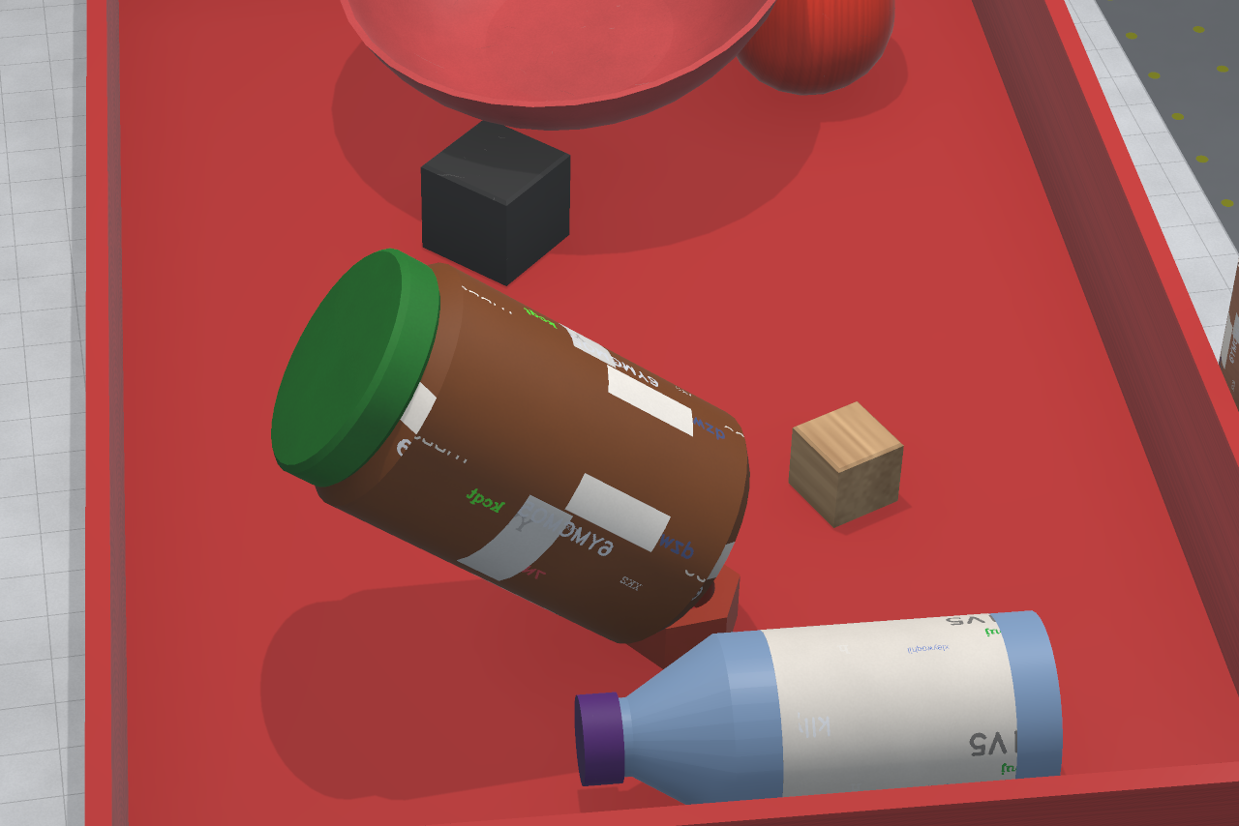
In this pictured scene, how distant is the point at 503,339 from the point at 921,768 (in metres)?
0.193

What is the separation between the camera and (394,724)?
107.9 cm

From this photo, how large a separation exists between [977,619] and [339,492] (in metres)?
0.214

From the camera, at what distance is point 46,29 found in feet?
4.602

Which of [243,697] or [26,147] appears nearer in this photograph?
[243,697]

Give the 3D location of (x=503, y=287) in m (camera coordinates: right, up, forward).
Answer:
(-0.046, 0.050, 1.265)

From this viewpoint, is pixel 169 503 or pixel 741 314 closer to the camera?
pixel 169 503

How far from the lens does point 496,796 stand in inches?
41.55

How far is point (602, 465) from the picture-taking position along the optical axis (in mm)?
1019

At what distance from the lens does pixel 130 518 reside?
115.5 centimetres

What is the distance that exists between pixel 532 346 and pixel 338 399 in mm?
65

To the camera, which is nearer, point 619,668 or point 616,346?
point 619,668

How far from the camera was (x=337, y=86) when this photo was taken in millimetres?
1369

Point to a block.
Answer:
(845, 464)

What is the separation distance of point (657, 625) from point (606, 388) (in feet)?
0.275

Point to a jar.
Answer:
(511,446)

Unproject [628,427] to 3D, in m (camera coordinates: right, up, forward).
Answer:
(0.003, -0.005, 1.027)

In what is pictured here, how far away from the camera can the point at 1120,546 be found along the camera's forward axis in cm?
115.7

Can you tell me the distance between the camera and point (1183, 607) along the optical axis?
1.133m
